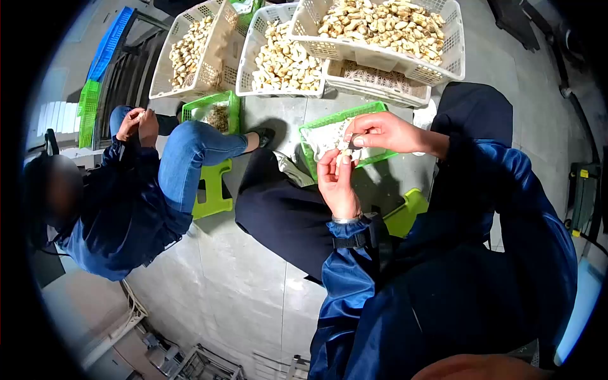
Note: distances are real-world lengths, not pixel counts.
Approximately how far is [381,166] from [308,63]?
20.36 inches

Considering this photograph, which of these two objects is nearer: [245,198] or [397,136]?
[397,136]

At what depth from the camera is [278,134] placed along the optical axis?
0.81 metres

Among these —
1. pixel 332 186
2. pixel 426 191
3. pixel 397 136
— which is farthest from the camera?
pixel 426 191

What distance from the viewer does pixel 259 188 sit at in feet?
1.16

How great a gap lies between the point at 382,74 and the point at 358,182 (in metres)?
0.46

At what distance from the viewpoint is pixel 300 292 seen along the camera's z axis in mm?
925

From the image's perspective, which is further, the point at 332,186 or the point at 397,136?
the point at 332,186

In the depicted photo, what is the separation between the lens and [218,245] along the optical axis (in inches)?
38.34

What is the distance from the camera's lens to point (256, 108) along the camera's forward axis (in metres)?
0.82

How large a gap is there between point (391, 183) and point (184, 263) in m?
1.36

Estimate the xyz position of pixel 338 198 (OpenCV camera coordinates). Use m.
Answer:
(0.034, 0.015, 0.338)

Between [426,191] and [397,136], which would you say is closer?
[397,136]

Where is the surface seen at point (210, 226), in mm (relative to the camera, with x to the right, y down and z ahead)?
(-607, 204, 964)

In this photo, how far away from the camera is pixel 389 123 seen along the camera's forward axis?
275 mm

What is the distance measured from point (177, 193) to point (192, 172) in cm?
8.5

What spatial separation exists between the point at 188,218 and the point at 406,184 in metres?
0.86

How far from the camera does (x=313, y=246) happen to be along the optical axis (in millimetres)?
364

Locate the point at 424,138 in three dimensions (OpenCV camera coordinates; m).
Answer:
(0.168, -0.082, 0.268)

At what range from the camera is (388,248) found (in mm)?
398

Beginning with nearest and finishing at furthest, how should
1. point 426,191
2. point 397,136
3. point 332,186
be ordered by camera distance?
point 397,136
point 332,186
point 426,191

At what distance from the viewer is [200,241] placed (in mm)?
987

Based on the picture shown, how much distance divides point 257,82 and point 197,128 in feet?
1.45
